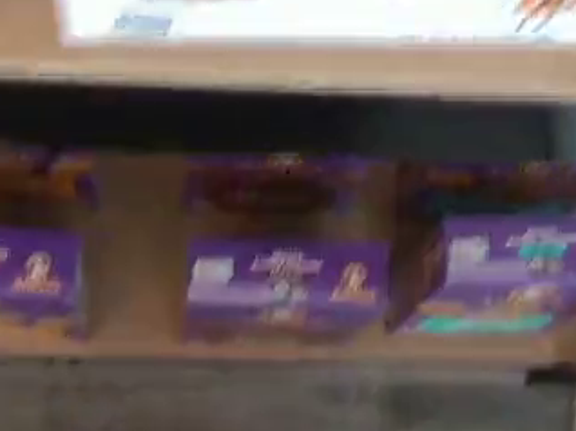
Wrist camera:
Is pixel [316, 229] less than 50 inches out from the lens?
Yes
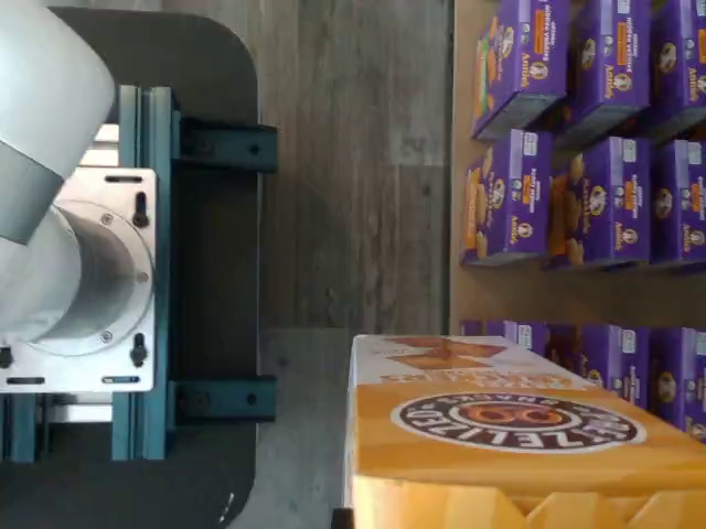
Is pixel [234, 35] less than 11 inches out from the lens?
No
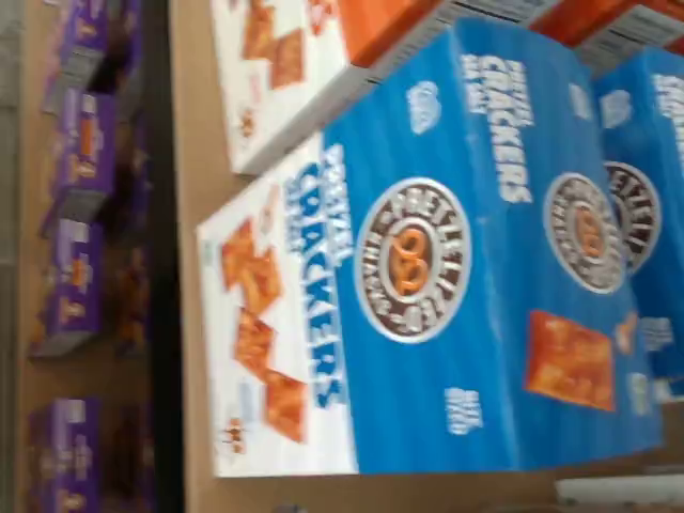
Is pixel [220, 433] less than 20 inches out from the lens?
Yes
